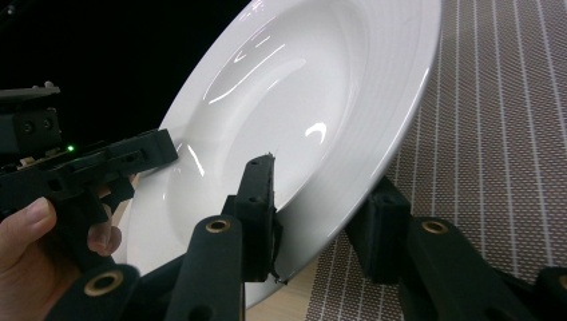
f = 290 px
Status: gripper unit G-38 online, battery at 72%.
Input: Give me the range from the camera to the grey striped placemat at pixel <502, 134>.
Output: around 173mm
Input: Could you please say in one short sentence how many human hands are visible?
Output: There is one human hand visible.
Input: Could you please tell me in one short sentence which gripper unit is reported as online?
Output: The gripper unit reported as online is G-38.
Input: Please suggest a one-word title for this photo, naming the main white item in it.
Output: Plate
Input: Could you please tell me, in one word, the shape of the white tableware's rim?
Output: Round
